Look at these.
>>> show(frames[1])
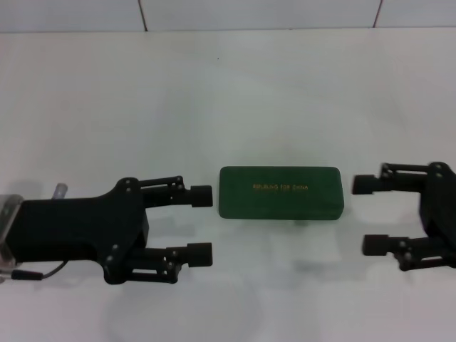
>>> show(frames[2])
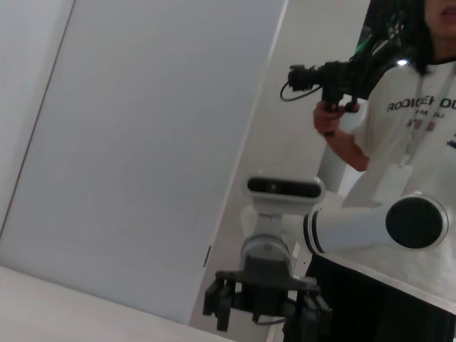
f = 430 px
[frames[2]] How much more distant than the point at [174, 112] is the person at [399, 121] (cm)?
28
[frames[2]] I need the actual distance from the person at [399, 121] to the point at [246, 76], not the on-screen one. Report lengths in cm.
49
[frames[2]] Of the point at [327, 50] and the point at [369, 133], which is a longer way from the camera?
point at [327, 50]
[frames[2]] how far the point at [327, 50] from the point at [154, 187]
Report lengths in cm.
129
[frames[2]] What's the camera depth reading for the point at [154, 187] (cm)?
84
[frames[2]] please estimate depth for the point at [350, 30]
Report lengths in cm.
184
